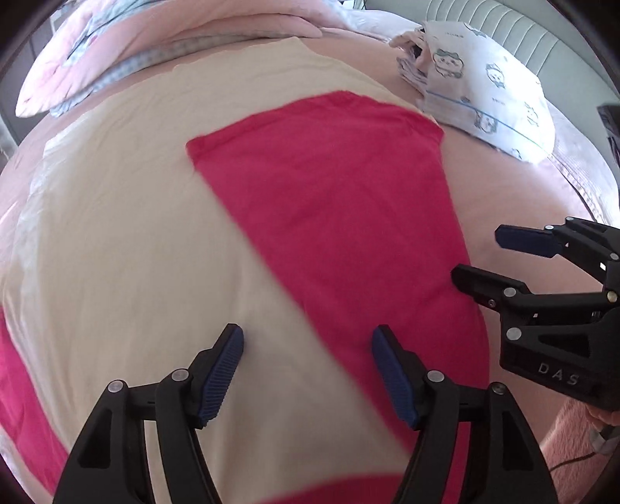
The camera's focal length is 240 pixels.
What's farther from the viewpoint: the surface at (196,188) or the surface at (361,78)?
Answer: the surface at (361,78)
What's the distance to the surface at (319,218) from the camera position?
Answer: 0.14 metres
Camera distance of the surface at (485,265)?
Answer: 0.14 metres
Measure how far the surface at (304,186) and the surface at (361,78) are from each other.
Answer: 0.22 metres
